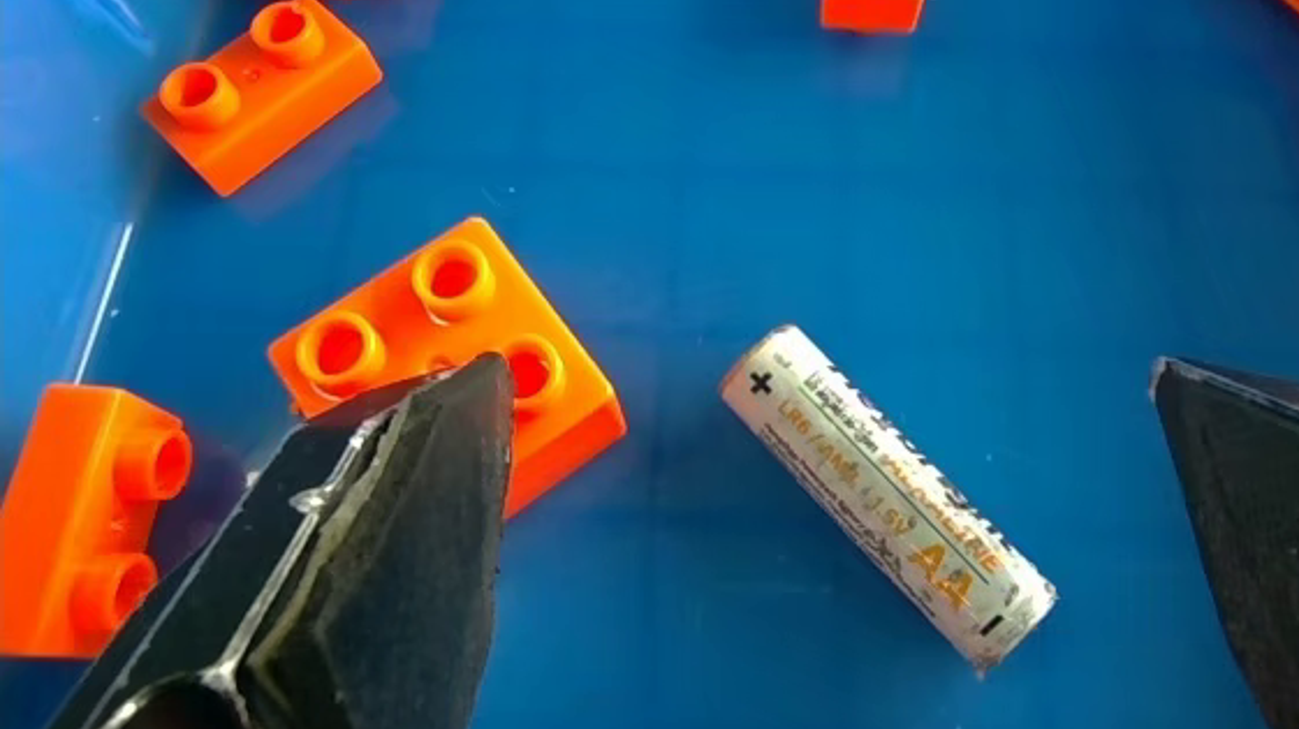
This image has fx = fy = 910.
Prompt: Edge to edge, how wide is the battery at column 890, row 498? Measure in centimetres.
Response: 1.4 centimetres

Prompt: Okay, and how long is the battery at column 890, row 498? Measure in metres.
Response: 0.049 metres

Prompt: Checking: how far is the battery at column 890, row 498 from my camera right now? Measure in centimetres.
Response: 11.5 centimetres

